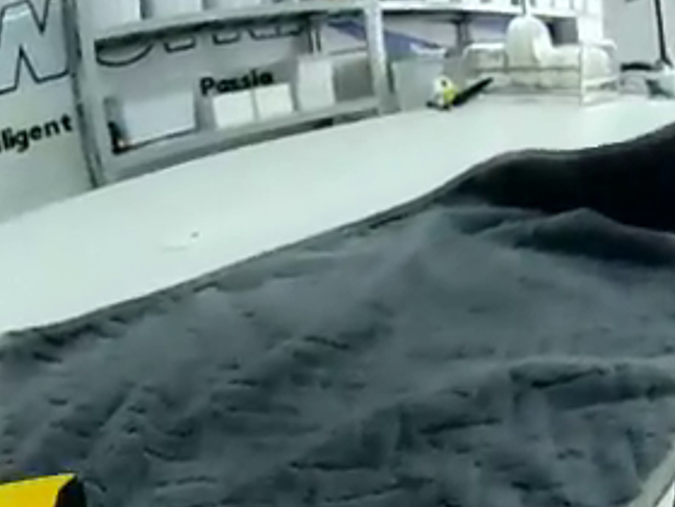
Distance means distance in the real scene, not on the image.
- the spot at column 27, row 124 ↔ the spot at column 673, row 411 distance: 273.7 cm
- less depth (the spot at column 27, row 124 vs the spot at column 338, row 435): The spot at column 338, row 435
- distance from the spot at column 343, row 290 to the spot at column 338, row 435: 13.0 cm
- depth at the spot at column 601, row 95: 124.9 cm
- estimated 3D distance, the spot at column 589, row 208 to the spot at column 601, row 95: 110.6 cm
